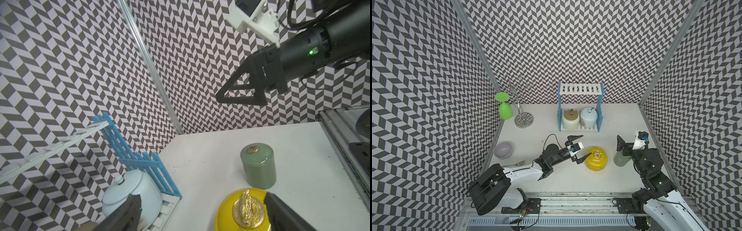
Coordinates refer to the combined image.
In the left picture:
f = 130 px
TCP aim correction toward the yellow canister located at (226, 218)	Right by 4.9 centimetres, down by 13.8 centimetres
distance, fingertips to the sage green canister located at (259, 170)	27.0 centimetres
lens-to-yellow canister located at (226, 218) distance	21.4 centimetres
